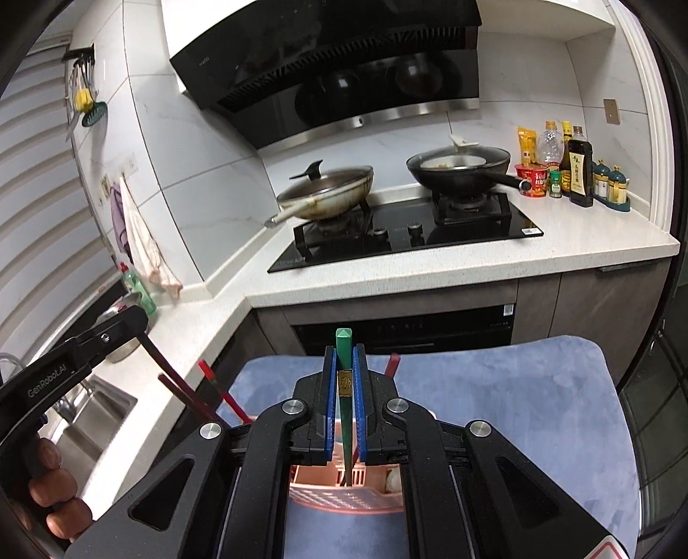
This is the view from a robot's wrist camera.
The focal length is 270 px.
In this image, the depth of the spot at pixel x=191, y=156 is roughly 25.9 in.
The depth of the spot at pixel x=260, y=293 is 26.4 in.
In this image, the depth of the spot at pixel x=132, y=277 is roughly 29.0 in.
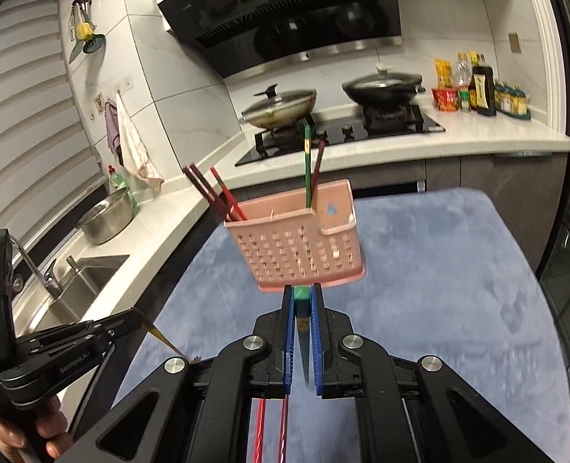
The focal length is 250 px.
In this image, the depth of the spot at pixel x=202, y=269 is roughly 21.8 in.
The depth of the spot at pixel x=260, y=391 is 2.6 in.
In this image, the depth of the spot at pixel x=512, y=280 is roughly 10.5 in.
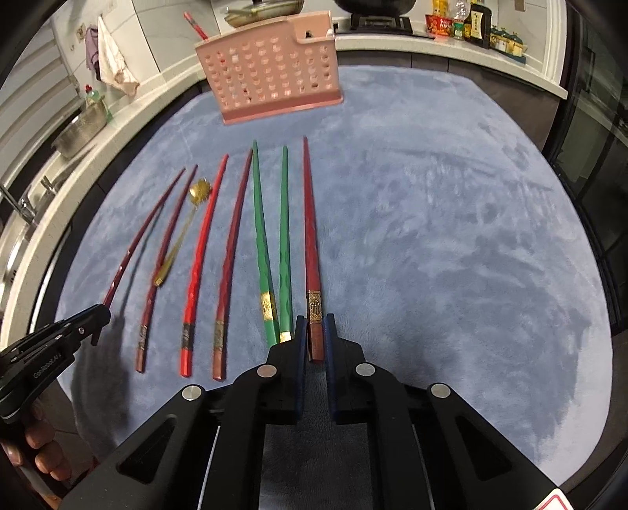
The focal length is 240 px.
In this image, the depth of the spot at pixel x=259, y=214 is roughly 7.9 in.
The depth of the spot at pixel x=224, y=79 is 9.8 in.
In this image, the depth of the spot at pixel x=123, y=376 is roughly 5.7 in.
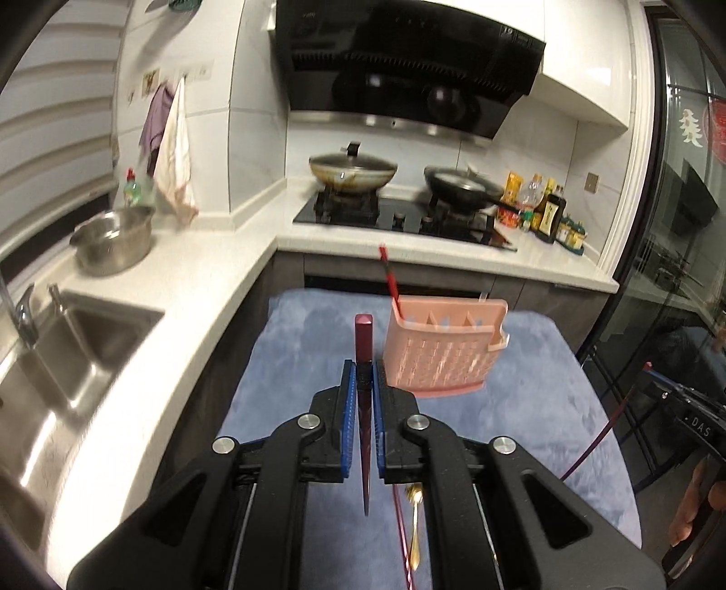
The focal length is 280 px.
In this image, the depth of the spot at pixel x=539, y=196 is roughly 44.0 in.
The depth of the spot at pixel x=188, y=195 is 25.1 in.
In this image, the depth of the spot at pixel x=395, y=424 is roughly 3.0 in.
